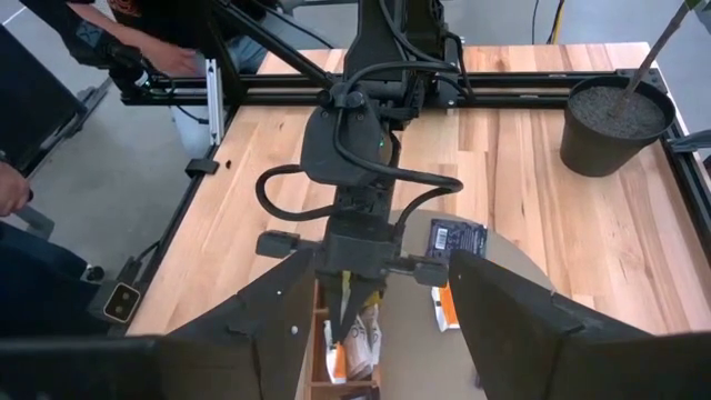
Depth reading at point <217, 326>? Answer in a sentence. I'd estimate 0.060m.
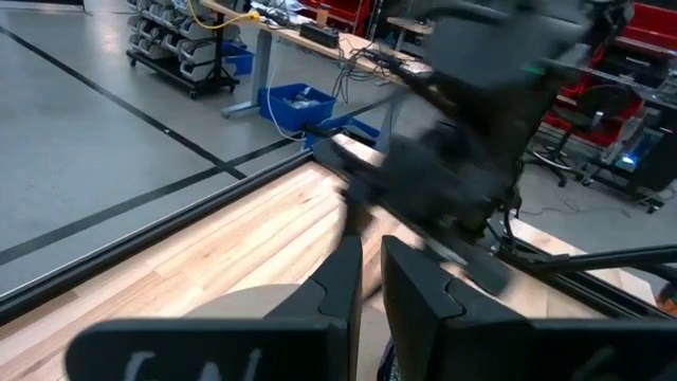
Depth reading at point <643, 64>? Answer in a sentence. I'd estimate 3.256m.
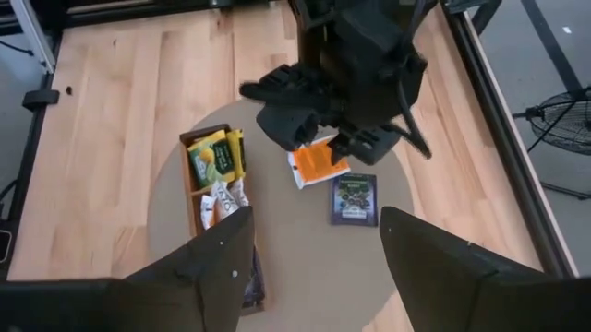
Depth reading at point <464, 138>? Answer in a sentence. I'd estimate 0.451m.
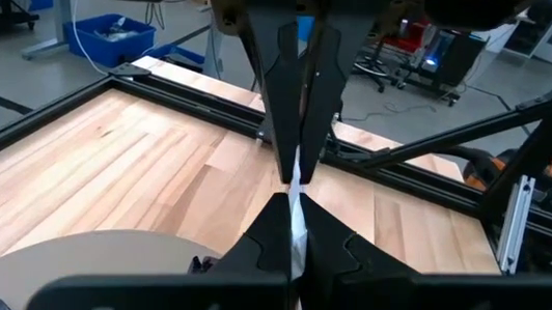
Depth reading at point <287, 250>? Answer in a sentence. I'd estimate 0.070m.
